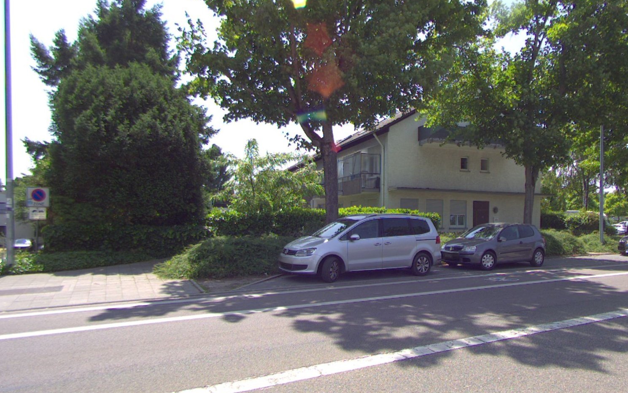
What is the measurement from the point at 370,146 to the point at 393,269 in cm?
1546

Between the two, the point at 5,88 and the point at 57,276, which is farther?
the point at 5,88

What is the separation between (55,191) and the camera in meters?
14.0

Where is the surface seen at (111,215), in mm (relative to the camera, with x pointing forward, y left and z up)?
(17233, 8015, -729)

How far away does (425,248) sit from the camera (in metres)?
11.9

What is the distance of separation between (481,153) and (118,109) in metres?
21.5

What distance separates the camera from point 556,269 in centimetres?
1201

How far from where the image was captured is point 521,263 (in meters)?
13.9

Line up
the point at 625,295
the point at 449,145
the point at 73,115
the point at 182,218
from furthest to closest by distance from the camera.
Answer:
the point at 449,145 → the point at 182,218 → the point at 73,115 → the point at 625,295

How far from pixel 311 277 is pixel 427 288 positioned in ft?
10.9

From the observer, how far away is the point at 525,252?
1372 centimetres

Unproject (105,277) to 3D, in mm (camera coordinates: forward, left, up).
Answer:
(10450, 5024, -1892)

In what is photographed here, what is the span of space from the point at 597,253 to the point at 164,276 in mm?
18001

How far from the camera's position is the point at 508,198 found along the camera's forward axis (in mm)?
27368

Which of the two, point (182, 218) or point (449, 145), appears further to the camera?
point (449, 145)

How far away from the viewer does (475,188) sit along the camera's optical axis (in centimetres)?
2507

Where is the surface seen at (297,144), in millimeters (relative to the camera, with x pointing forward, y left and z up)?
(15119, 545, 1791)

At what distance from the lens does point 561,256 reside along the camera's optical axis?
54.0 ft

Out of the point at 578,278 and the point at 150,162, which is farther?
the point at 150,162

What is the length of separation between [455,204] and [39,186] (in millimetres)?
21594

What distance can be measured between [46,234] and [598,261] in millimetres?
18961

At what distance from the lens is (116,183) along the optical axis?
14.2 metres

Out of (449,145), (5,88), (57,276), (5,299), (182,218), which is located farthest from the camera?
(449,145)
